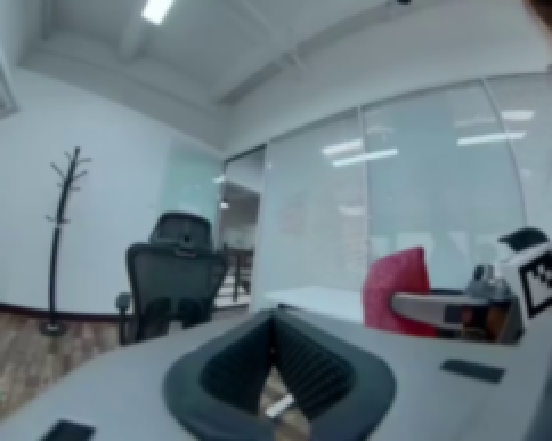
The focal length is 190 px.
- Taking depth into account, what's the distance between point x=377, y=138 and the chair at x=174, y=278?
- Roughly 5.6 ft.
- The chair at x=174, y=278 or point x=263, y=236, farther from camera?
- Point x=263, y=236.
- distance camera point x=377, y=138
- Roughly 4.6 ft.
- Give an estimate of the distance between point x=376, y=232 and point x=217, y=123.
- Roughly 9.0 ft.
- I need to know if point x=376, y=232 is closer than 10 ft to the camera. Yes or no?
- Yes.
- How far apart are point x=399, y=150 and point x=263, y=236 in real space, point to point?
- Roughly 4.9 ft.
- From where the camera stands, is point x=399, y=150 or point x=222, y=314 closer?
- Point x=399, y=150.
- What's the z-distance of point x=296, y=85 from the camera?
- Roughly 6.8 ft.
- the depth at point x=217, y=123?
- Roughly 9.0 ft.
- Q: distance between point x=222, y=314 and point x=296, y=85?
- Roughly 10.9 ft.
